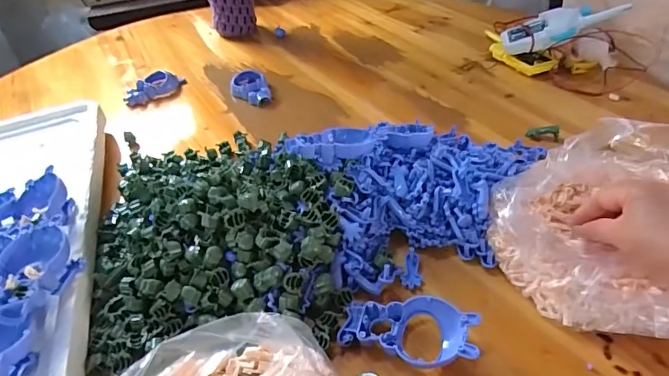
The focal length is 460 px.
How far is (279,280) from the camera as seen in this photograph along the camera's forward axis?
40.1 cm

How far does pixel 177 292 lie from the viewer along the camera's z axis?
0.403 m

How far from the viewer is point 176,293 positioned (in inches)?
15.88

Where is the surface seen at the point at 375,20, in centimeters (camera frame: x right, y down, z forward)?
(8.4, -34.4, 94.1)

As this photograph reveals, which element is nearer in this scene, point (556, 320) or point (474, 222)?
point (556, 320)

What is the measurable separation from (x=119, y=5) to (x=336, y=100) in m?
0.758

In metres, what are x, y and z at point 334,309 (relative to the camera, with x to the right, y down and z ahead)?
(0.000, 0.108, 0.408)

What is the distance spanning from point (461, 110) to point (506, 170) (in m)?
0.219

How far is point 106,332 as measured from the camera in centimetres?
40.1

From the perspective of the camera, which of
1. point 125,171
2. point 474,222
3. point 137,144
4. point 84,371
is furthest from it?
point 137,144

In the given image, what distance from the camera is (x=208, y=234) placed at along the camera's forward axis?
1.389 feet

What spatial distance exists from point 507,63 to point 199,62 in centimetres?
54.3

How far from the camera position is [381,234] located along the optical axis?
0.448m

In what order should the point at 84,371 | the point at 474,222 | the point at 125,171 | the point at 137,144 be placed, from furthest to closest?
the point at 137,144
the point at 125,171
the point at 474,222
the point at 84,371

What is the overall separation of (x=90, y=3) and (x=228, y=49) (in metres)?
0.500

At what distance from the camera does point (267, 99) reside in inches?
28.20

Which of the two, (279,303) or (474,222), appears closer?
(279,303)

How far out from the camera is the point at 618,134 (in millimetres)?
420

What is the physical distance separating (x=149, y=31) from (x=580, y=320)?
0.995 m

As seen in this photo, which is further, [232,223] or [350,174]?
[350,174]

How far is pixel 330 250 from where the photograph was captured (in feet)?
1.364

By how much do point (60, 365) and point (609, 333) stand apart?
43.2 centimetres

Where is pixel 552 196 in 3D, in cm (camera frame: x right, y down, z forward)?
(22.2, 0.9, 46.5)
